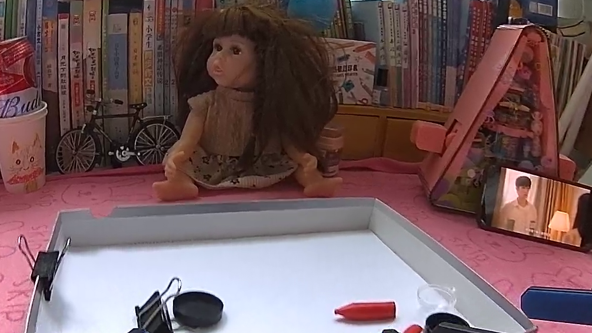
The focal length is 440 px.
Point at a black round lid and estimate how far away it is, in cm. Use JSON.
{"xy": [198, 309], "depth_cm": 27.8}
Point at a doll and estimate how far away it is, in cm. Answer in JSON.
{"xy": [252, 106], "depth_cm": 49.0}
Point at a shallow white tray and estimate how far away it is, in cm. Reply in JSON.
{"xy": [211, 218], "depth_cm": 38.2}
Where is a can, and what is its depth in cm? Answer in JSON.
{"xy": [9, 70], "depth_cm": 39.3}
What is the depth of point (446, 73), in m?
0.69
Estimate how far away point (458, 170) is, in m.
0.49
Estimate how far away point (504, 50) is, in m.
0.43
